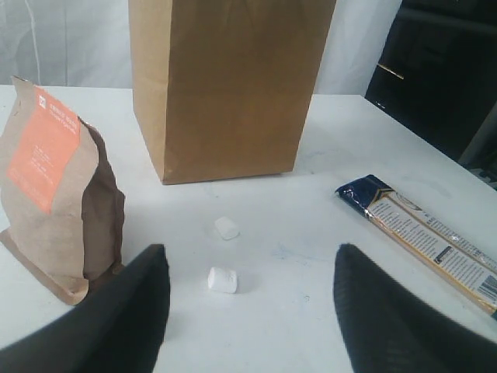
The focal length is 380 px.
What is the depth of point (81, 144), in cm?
28.4
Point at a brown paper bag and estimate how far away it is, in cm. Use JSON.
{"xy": [229, 81], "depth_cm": 47.2}
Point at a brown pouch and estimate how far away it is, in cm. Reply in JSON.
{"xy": [57, 199], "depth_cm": 29.8}
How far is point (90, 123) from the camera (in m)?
0.613
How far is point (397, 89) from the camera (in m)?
2.596
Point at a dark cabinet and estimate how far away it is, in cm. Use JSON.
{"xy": [443, 70], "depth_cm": 232.7}
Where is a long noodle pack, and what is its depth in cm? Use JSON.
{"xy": [426, 242], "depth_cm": 51.9}
